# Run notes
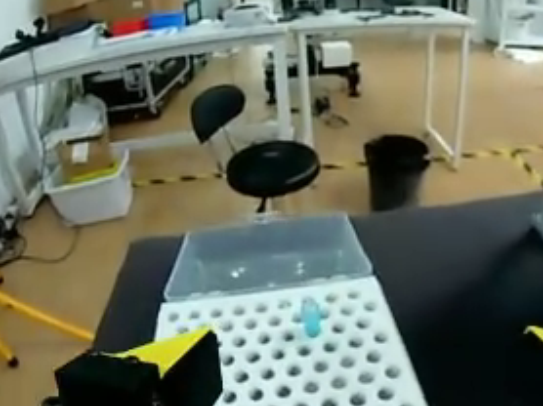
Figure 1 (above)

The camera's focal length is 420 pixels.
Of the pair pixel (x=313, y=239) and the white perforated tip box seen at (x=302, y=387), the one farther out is pixel (x=313, y=239).
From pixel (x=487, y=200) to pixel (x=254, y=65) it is 3.85m.
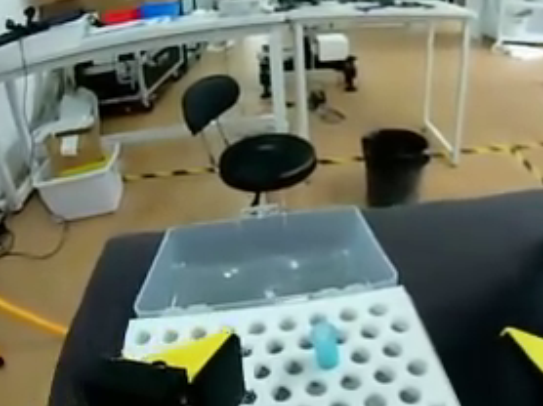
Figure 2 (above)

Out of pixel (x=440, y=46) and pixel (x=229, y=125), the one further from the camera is pixel (x=440, y=46).
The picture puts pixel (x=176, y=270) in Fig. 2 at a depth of 0.28m.
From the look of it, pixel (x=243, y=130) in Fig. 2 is 1.88m from the camera.
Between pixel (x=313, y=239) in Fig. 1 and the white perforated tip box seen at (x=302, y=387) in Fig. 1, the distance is 0.17m.
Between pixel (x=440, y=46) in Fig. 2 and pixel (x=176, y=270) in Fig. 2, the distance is 4.36m.
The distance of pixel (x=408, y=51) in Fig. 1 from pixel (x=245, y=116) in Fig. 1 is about 2.13m.
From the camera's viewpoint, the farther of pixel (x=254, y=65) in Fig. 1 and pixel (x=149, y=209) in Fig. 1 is pixel (x=254, y=65) in Fig. 1.
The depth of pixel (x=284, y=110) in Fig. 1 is 1.76m.
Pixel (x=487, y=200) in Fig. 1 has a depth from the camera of 0.38m.
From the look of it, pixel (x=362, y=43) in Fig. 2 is 4.05m from the camera.
